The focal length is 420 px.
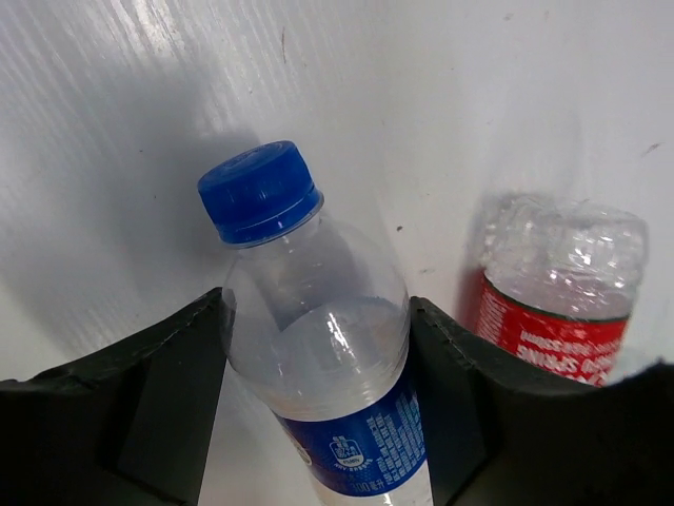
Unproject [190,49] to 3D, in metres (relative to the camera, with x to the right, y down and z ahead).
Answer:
(-0.047, -0.067, 0.132)

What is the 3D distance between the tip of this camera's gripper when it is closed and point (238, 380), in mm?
61

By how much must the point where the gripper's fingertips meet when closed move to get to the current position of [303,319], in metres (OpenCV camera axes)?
(-0.003, 0.001, -0.034)

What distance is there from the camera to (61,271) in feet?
0.46

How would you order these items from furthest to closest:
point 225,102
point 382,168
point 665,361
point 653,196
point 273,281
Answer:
point 665,361, point 653,196, point 382,168, point 225,102, point 273,281

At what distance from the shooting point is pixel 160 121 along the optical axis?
0.445ft

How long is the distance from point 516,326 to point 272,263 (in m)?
0.12

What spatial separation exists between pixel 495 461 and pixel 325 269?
0.07 m

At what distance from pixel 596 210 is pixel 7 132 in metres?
0.27

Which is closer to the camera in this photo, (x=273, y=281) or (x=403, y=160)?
(x=273, y=281)

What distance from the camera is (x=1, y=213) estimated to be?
0.418ft

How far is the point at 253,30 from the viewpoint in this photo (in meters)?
0.14

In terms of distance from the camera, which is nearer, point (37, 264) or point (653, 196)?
point (37, 264)

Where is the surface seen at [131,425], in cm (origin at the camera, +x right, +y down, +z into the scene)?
(-3.8, 3.1, 7.5)

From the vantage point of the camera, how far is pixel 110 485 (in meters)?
0.07

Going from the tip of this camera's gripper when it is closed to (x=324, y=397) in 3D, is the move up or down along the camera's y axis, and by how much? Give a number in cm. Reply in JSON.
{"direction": "down", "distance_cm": 2.3}

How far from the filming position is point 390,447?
13.0 cm

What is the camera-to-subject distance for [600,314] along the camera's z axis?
164 mm

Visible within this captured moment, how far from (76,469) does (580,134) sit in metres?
0.24

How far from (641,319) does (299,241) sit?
11.37 inches

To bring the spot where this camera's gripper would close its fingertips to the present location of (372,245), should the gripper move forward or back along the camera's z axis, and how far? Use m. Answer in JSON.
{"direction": "forward", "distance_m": 0.033}

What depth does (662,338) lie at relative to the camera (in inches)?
12.27

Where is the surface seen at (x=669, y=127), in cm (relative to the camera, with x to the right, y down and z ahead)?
(18.9, -7.4, 23.3)

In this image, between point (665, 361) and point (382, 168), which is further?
point (665, 361)

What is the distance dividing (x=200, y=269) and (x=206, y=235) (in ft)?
0.04

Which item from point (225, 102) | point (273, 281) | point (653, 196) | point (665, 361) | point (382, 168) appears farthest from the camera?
point (665, 361)

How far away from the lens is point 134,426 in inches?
2.99
